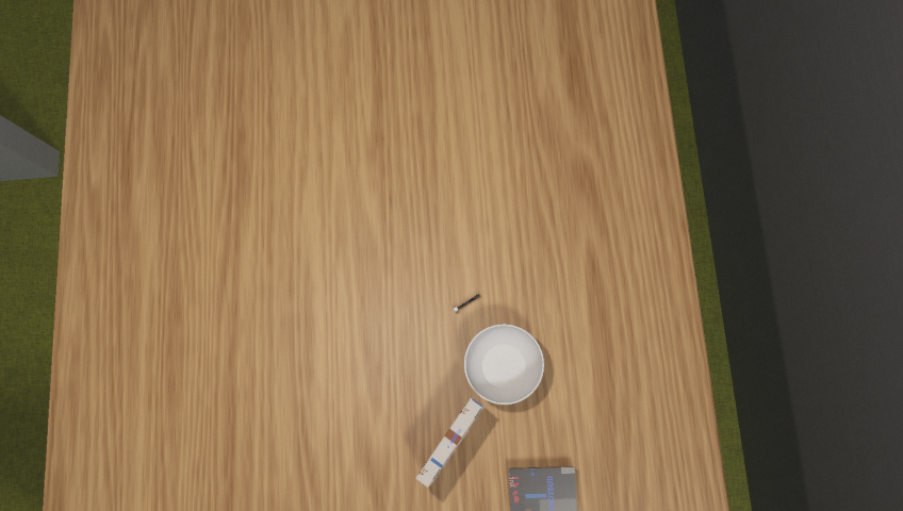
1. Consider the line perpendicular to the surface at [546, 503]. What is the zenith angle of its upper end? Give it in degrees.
8
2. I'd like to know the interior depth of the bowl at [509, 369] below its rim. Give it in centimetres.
3.6
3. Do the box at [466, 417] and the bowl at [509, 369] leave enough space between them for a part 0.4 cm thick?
yes
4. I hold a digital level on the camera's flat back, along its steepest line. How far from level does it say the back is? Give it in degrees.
14
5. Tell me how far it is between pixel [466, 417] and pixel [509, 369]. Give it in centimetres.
9.5
